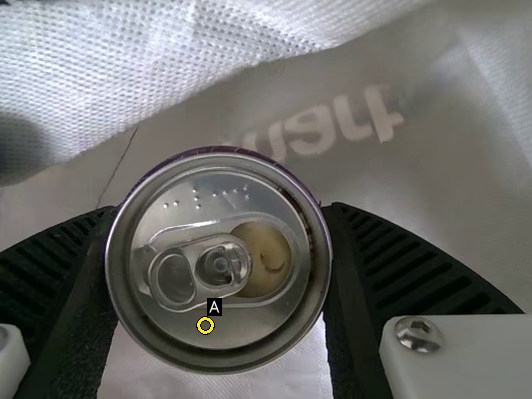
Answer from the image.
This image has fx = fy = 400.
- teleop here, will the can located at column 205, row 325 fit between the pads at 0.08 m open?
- Yes
